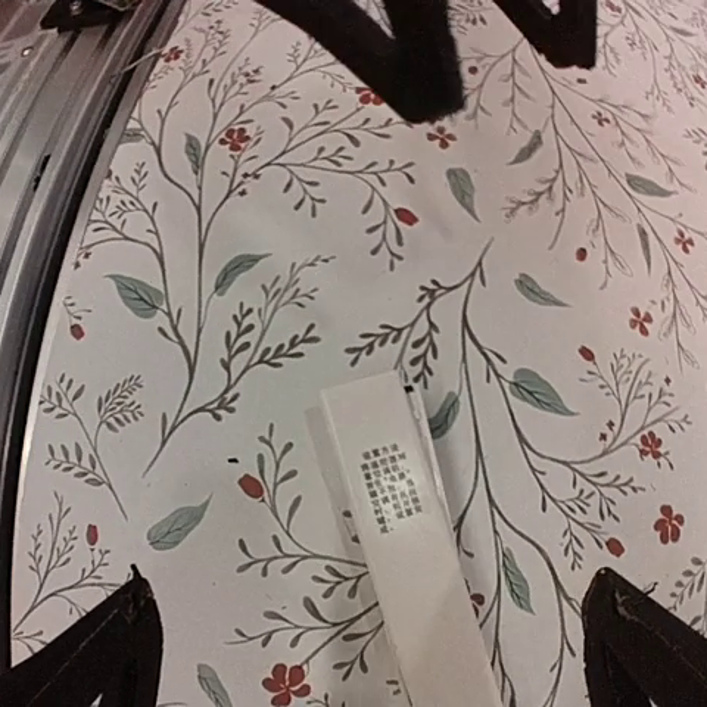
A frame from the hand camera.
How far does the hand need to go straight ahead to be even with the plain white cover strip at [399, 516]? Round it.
2 in

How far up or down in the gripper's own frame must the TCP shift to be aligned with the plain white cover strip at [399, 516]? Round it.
down by 1 in

